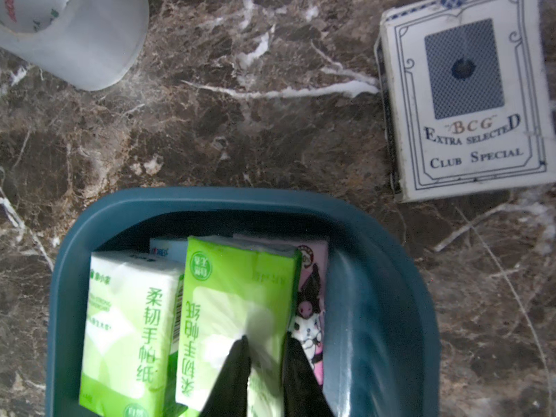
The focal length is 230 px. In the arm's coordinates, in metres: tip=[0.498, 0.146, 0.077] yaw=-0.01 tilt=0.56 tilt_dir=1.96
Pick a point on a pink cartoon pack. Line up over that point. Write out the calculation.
Pink cartoon pack: at (312, 289)
Going straight down, the gripper lands at: (264, 347)
Gap right in the picture ≈ 0.018 m
Gap up in the picture ≈ 0.018 m
Picture right, in the arm's axes = (cos(yaw), sin(yaw)) = (cos(-0.01), sin(-0.01)) = (1.000, -0.010)
Picture up, in the arm's axes = (-sin(yaw), cos(yaw)) = (0.010, 1.000)
Move = gap right × picture right + gap up × picture up = 0.018 × (1.000, -0.010) + 0.018 × (0.010, 1.000) = (0.018, 0.018) m
Goal = tip + move = (0.498, 0.146) + (0.018, 0.018) = (0.516, 0.164) m
Distance to move = √(0.018² + 0.018²) = 0.025 m
Lined up already (within 0.02 m)? 0.025 ≥ 0.02, so no
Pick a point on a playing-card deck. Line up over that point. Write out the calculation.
Playing-card deck: at (467, 105)
Going straight down, the gripper lands at: (264, 347)
Gap right in the picture ≈ 0.092 m
Gap up in the picture ≈ 0.102 m
Picture right, in the arm's axes = (cos(yaw), sin(yaw)) = (cos(-0.01), sin(-0.01)) = (1.000, -0.010)
Picture up, in the arm's axes = (-sin(yaw), cos(yaw)) = (0.010, 1.000)
Move = gap right × picture right + gap up × picture up = 0.092 × (1.000, -0.010) + 0.102 × (0.010, 1.000) = (0.093, 0.101) m
Goal = tip + move = (0.498, 0.146) + (0.093, 0.101) = (0.591, 0.247) m
Distance to move = √(0.093² + 0.101²) = 0.137 m
Lined up already (within 0.02 m)? 0.137 ≥ 0.02, so no
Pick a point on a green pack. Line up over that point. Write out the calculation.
Green pack: at (236, 289)
Going straight down, the gripper lands at: (264, 347)
Gap right in the picture ≈ -0.011 m
Gap up in the picture ≈ 0.022 m
Picture right, in the arm's axes = (cos(yaw), sin(yaw)) = (cos(-0.01), sin(-0.01)) = (1.000, -0.010)
Picture up, in the arm's axes = (-sin(yaw), cos(yaw)) = (0.010, 1.000)
Move = gap right × picture right + gap up × picture up = -0.011 × (1.000, -0.010) + 0.022 × (0.010, 1.000) = (-0.011, 0.022) m
Goal = tip + move = (0.498, 0.146) + (-0.011, 0.022) = (0.487, 0.168) m
Distance to move = √((-0.011)² + 0.022²) = 0.025 m
Lined up already (within 0.02 m)? 0.025 ≥ 0.02, so no
